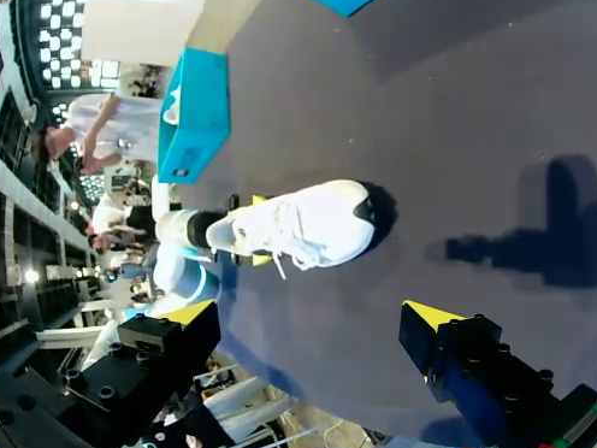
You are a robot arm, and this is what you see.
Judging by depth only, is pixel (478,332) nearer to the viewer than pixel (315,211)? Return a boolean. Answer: True
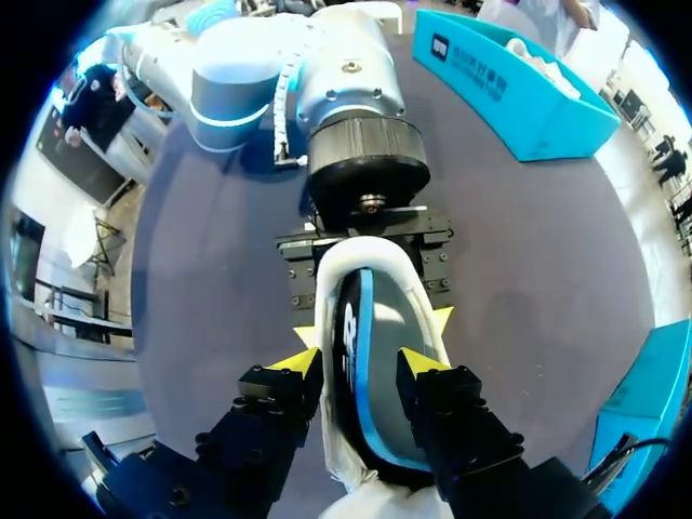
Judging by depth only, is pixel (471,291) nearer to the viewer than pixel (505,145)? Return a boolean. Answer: True
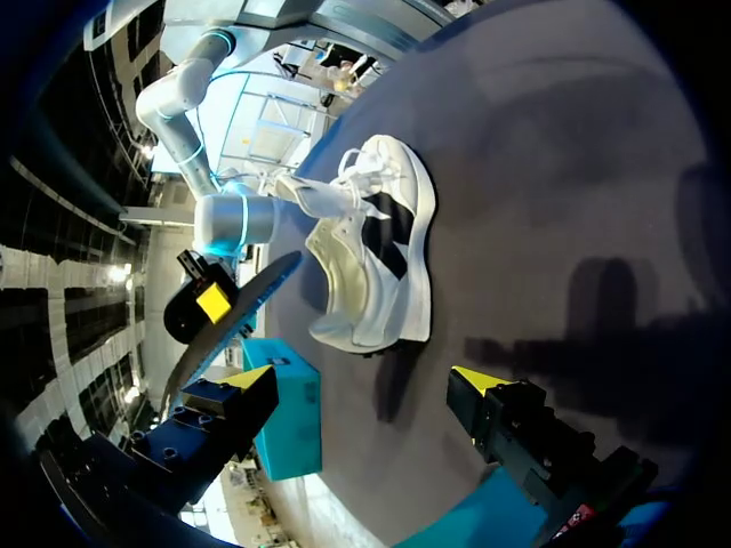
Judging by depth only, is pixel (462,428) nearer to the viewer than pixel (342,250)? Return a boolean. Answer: True
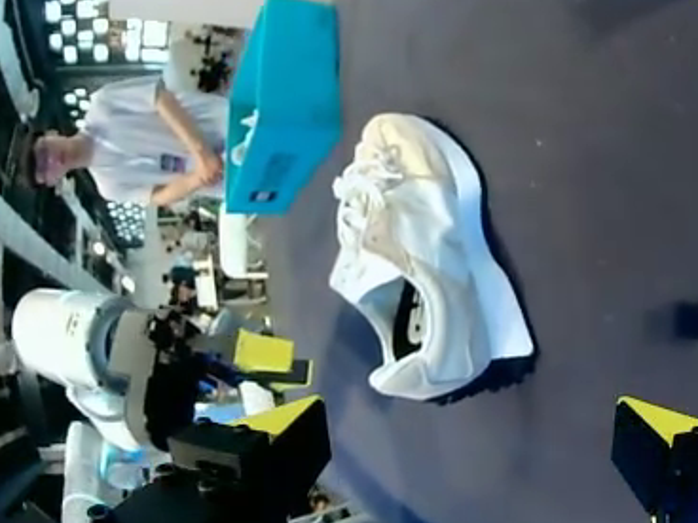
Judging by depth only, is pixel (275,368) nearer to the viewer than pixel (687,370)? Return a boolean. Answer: False
